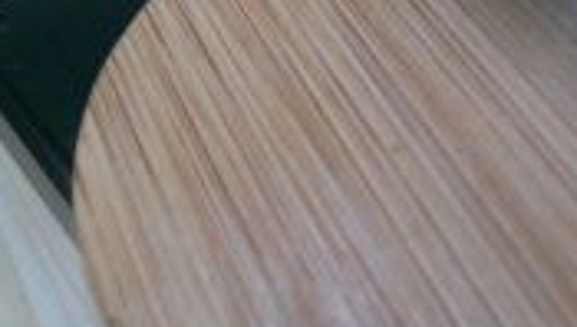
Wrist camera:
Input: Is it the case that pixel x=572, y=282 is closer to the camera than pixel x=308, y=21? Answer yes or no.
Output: Yes.
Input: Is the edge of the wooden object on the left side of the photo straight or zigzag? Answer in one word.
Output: Curved.
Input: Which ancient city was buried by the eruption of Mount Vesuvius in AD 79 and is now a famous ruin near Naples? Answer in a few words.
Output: The Roman city of Pompeii.
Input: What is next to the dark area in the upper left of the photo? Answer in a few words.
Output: A curved, striped wooden surface.
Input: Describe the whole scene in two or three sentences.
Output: A blurry close-up shows a light brown wooden surface with a curved edge and many lengthwise grain lines filling most of the view. Behind it, the upper left is very dark, and a pale surface shows at the lower left.
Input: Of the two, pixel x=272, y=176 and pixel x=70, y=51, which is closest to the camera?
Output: pixel x=272, y=176
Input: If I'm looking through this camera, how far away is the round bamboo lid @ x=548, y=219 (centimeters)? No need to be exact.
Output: 6
